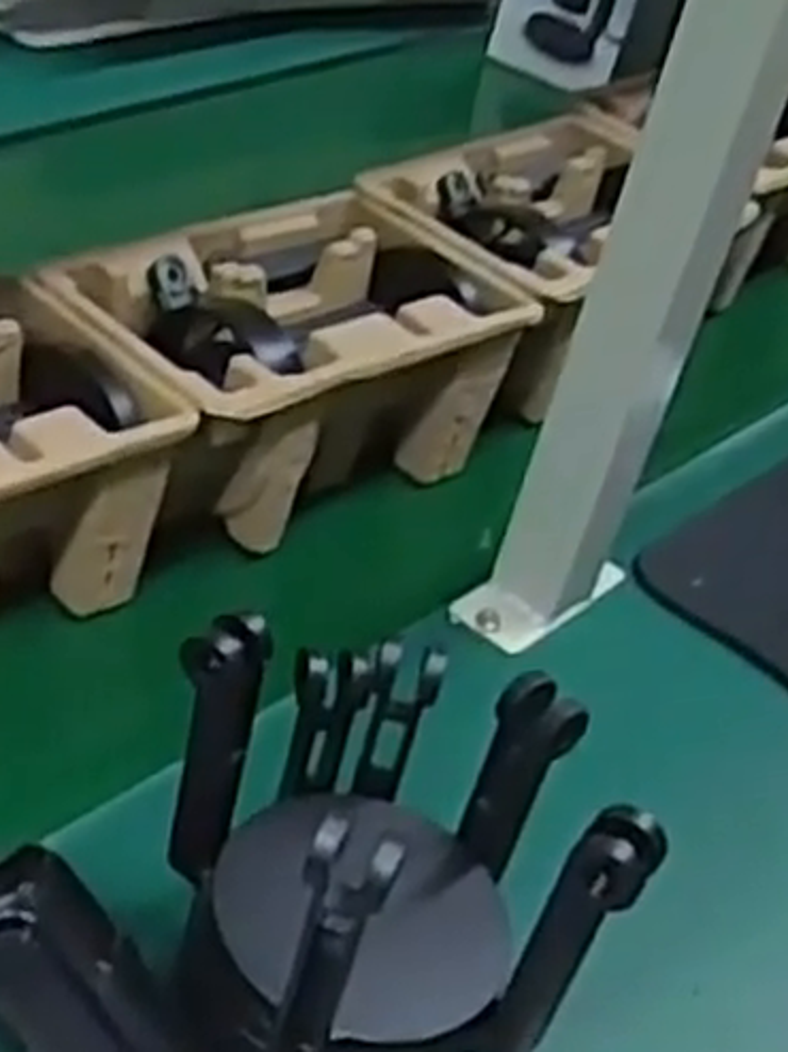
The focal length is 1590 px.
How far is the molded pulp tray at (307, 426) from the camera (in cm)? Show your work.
Edge pixels: (174, 464), (541, 309)
True size ≈ 20.1 cm
Size in pixels = √((541 − 174)² + (464 − 309)²) = 398 px
Depth = focal length × true size ÷ size in pixels = 1590 × 20.1 ÷ 398 = 80.3 cm
